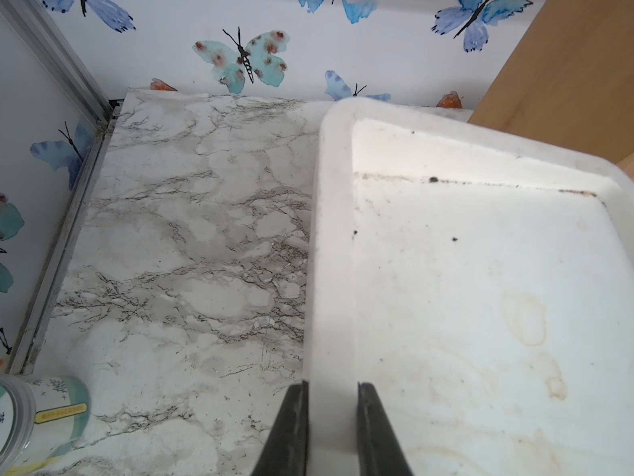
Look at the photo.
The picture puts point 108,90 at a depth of 48.4 cm.
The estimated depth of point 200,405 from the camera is 30.7 cm.
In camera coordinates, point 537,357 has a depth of 11.4 cm.
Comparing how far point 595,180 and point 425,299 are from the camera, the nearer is point 425,299.
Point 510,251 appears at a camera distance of 13.5 cm.
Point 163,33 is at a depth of 41.6 cm.
